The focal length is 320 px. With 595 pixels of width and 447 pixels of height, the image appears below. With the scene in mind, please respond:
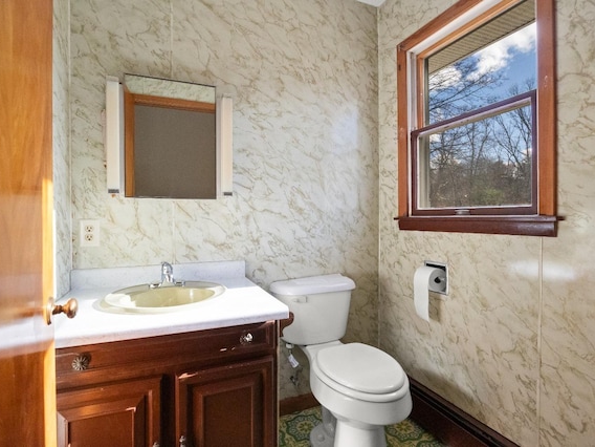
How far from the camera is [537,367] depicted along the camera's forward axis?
4.08 feet

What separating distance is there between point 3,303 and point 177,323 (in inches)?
23.0

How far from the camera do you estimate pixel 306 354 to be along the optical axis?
173 centimetres

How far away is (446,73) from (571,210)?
99 cm

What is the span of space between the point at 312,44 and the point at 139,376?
1893 millimetres

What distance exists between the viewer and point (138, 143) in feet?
5.12

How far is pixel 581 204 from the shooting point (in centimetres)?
111

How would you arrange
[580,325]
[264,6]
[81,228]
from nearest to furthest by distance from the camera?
[580,325]
[81,228]
[264,6]

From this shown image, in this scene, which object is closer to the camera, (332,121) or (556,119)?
(556,119)

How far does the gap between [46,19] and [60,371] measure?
0.94m

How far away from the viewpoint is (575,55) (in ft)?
3.67

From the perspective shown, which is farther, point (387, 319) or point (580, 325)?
point (387, 319)

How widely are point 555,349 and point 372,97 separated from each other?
1661mm

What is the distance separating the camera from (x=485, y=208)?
148 cm

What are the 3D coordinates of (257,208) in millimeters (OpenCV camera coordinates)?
(-226, -85, 1797)

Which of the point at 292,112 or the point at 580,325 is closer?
the point at 580,325

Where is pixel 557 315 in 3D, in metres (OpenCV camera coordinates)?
(0.98, 0.34, 1.18)

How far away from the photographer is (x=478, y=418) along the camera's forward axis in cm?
148

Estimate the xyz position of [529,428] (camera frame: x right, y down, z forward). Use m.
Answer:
(0.94, 0.83, 1.28)

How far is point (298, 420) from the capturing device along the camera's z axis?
5.98 feet

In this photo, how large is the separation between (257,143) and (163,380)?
1.23 metres

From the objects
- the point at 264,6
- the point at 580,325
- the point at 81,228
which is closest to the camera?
the point at 580,325

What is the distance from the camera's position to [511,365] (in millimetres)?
1335
